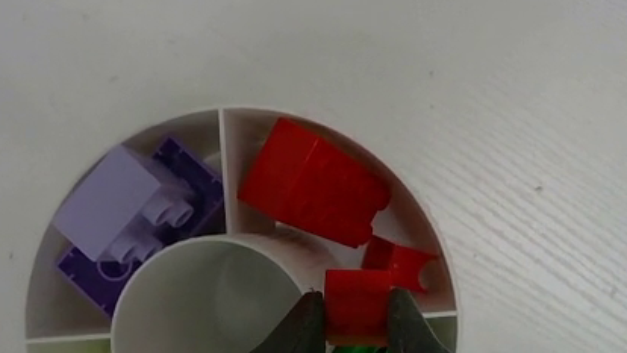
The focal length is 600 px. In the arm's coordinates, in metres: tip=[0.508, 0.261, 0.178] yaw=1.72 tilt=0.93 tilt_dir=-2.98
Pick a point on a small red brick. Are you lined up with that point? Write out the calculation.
Small red brick: at (358, 302)
Going straight down, the gripper lands at: (359, 304)
Gap right in the picture ≈ 0.000 m
Gap up in the picture ≈ 0.000 m
Picture right, in the arm's axes = (cos(yaw), sin(yaw)) = (cos(1.72), sin(1.72)) = (-0.149, 0.989)
Picture up, in the arm's axes = (-sin(yaw), cos(yaw)) = (-0.989, -0.149)
Move = gap right · picture right + gap up · picture up = 0.000 · (-0.149, 0.989) + 0.000 · (-0.989, -0.149) = (0.000, 0.000) m
Target = tip + move = (0.508, 0.261) + (0.000, 0.000) = (0.508, 0.261) m
Length of the move = √(0.000² + 0.000²) = 0.000 m
Lined up (within 0.02 m)? 0.000 < 0.02, so yes
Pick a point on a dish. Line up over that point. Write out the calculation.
Dish: at (44, 299)
Going straight down, the gripper lands at: (359, 304)
Gap right in the picture ≈ -0.110 m
Gap up in the picture ≈ -0.002 m
Picture right, in the arm's axes = (cos(yaw), sin(yaw)) = (cos(1.72), sin(1.72)) = (-0.149, 0.989)
Picture up, in the arm's axes = (-sin(yaw), cos(yaw)) = (-0.989, -0.149)
Move = gap right · picture right + gap up · picture up = -0.110 · (-0.149, 0.989) + (-0.002) · (-0.989, -0.149) = (0.018, -0.108) m
Target = tip + move = (0.508, 0.261) + (0.018, -0.108) = (0.526, 0.153) m
Length of the move = √(0.018² + (-0.108)²) = 0.109 m
Already lined up (within 0.02 m)? 0.109 ≥ 0.02, so no
